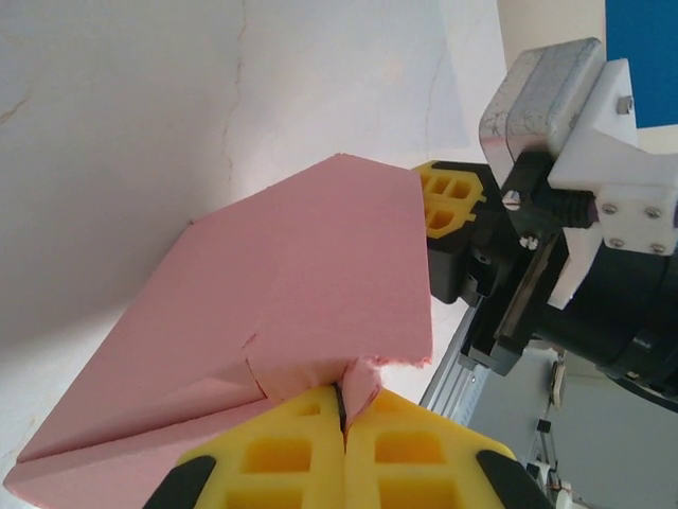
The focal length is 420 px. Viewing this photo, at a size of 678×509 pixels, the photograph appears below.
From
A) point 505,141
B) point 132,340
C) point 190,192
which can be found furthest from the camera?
point 190,192

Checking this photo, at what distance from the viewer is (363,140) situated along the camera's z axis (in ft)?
1.214

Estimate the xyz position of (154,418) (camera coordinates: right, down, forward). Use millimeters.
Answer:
(-53, 47, 117)

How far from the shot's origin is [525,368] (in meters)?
0.840

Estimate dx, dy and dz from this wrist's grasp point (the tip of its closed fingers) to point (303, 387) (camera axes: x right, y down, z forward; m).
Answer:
(-0.010, -0.003, 0.006)

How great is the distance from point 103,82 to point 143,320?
0.400ft

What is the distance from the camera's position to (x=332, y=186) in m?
0.180

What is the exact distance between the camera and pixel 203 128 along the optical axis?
24.6 centimetres

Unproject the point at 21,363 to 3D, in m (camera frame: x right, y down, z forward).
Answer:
(-0.140, 0.048, 0.182)

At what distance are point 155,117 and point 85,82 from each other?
0.036 m

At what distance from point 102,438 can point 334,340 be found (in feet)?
0.270

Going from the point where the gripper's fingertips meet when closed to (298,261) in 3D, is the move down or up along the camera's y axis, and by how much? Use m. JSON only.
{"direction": "up", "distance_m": 0.032}

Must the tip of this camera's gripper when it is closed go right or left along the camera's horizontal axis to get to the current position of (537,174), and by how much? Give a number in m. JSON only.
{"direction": "right", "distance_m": 0.052}

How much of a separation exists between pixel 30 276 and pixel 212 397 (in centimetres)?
12.8

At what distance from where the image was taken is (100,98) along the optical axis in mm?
201

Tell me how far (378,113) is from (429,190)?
209mm

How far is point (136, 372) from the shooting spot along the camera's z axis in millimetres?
133

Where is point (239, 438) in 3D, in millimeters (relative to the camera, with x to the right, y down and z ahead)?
(-16, 30, 68)

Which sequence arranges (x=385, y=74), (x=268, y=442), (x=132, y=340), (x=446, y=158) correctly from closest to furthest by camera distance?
(x=268, y=442) < (x=132, y=340) < (x=385, y=74) < (x=446, y=158)

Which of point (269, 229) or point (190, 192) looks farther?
point (190, 192)

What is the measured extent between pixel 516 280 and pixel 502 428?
67.2cm

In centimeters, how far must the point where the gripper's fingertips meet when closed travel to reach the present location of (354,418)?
1.9

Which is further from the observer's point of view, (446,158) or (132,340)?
(446,158)

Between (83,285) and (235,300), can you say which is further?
(83,285)

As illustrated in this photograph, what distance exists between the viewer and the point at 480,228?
6.83 inches

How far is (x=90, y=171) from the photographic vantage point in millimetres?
199

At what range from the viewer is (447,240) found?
178 mm
